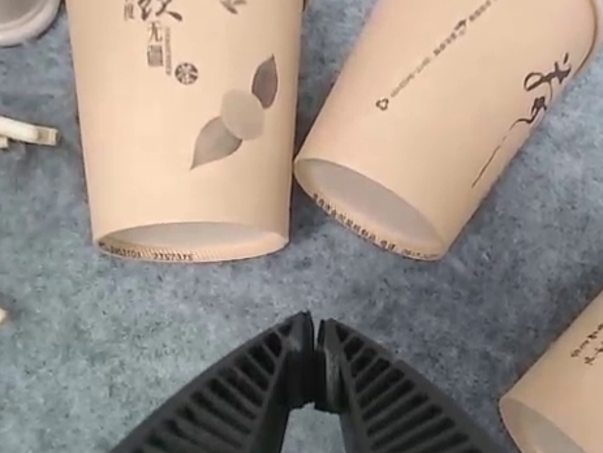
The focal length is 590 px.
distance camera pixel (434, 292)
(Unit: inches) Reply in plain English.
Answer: The range from the camera to pixel (434, 292) is 7.5 inches.
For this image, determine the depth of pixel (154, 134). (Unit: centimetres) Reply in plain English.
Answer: From the lens, pixel (154, 134) is about 14.5 centimetres away.
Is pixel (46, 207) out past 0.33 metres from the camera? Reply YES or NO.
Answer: NO
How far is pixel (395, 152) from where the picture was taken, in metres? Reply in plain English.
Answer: Pixel (395, 152) has a depth from the camera of 0.149 metres.
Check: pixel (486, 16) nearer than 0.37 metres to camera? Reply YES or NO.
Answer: YES
